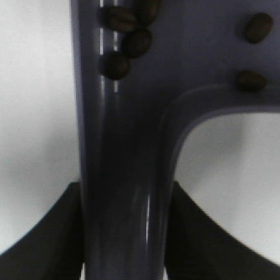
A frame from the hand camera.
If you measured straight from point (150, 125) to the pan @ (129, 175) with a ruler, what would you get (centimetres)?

Around 2.4 centimetres.

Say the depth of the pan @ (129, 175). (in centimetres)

It's roughly 13.3 centimetres from the lens.

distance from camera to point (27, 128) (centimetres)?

The depth is 12.8 centimetres.

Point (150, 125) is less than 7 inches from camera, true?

yes

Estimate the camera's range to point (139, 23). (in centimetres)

Close to 10.7 centimetres.

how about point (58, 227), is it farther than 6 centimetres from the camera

yes

